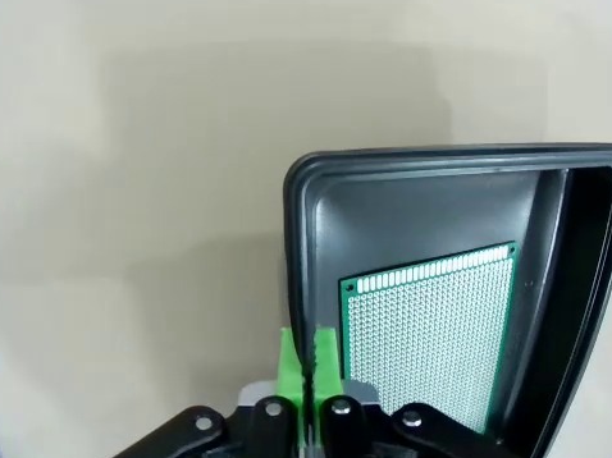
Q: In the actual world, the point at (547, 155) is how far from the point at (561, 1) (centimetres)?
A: Best guess: 14.0 cm.
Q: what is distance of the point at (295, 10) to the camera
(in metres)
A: It's about 0.169 m away.
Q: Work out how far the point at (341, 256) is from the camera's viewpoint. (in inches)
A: Somewhere near 5.8 in.
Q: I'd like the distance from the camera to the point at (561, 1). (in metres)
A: Estimated at 0.199 m.
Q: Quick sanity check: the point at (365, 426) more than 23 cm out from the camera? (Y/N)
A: N.
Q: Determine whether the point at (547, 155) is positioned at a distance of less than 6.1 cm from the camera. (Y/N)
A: N.
